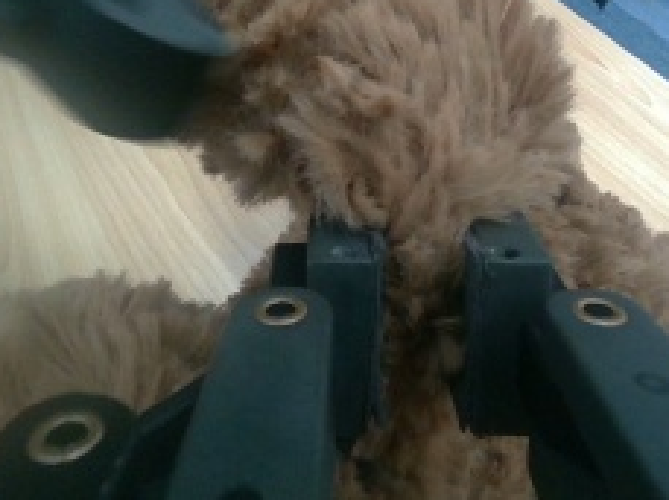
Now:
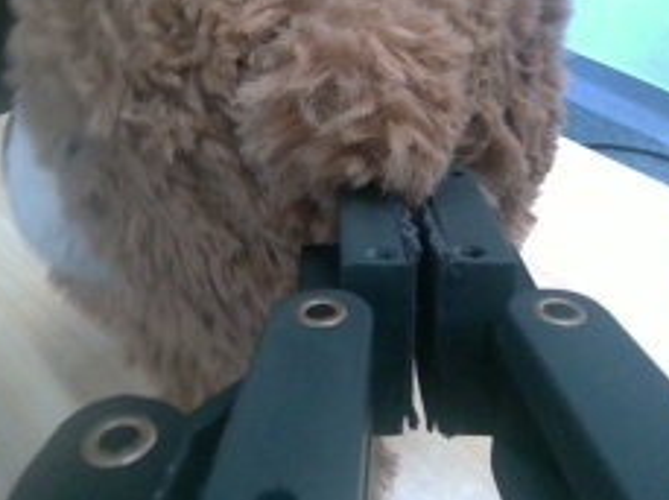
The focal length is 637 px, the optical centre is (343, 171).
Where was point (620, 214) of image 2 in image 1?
out of view
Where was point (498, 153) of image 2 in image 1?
moved
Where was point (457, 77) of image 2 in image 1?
moved
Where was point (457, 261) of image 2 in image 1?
on the gripper
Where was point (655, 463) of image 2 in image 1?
on the gripper
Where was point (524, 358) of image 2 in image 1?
on the gripper
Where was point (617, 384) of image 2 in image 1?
on the gripper
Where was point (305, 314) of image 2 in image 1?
on the gripper
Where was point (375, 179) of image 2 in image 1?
moved
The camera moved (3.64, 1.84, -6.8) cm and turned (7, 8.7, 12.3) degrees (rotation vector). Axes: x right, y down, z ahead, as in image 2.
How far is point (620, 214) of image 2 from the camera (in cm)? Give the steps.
Match in image 1: out of view, so can't triangulate
Depth by eye ≈ 50.5 cm
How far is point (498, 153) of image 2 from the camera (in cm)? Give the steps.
Match in image 1: it moved, so can't triangulate
Depth by eye ≈ 10.4 cm
